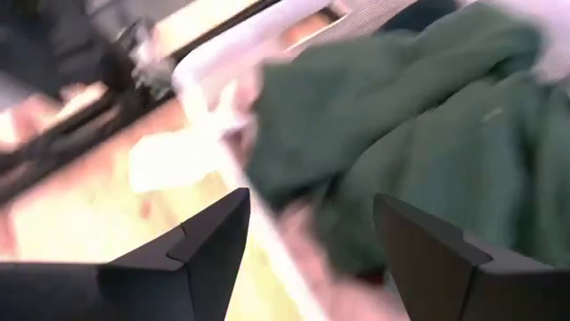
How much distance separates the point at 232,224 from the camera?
8.7 centimetres

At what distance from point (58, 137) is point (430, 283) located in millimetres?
598

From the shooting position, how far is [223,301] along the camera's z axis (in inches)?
3.29

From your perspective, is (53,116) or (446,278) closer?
(446,278)

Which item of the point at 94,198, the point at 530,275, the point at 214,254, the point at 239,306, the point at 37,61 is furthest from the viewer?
the point at 94,198

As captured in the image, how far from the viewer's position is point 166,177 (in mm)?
452

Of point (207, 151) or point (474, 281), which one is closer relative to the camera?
point (474, 281)

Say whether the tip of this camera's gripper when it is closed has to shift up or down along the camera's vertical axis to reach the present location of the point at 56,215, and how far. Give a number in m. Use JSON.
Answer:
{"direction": "down", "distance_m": 0.067}

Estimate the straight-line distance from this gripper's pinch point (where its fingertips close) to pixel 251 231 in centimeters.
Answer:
30.8

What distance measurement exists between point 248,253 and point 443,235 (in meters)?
0.347

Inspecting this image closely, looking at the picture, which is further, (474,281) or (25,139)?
(25,139)

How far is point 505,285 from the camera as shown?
2.05 inches

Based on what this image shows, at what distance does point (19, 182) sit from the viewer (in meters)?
0.469

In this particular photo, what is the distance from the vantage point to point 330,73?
7.87 inches

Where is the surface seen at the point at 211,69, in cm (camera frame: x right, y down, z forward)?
(-6.6, -8.2, 26.2)

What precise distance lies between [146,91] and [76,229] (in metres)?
0.242

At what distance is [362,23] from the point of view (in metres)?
0.304

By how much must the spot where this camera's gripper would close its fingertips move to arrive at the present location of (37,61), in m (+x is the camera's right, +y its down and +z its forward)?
(-0.200, -0.094, 0.111)

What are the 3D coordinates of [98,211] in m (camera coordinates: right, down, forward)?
(-0.288, 0.079, 0.445)

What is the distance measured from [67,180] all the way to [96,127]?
10.0 centimetres

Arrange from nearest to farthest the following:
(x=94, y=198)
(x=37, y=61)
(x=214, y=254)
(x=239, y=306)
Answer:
(x=214, y=254) < (x=37, y=61) < (x=239, y=306) < (x=94, y=198)

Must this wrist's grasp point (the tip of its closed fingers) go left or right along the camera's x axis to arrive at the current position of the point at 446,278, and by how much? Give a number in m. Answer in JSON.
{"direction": "right", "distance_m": 0.027}

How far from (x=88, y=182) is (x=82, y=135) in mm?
86

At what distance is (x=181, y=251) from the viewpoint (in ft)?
0.204

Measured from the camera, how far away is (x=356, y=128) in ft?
0.611

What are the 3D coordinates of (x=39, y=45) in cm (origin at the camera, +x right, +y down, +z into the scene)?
(-19.4, -9.1, 22.7)

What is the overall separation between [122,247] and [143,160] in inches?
5.36
